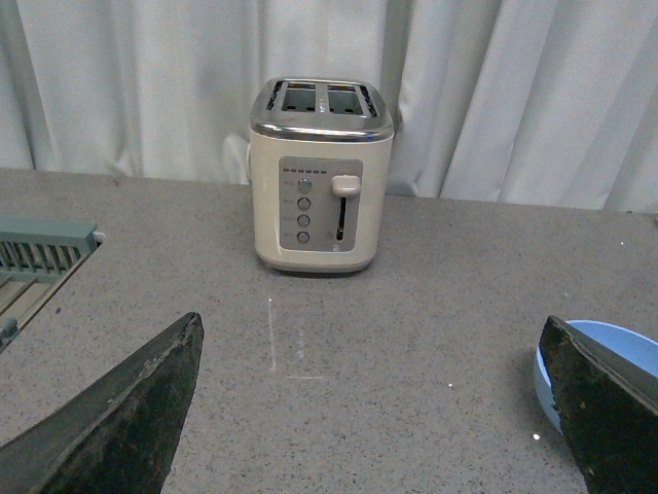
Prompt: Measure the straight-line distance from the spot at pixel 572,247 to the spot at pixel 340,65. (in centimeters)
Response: roughly 43.5 centimeters

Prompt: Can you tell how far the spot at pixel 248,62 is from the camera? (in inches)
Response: It's roughly 24.2 inches from the lens.

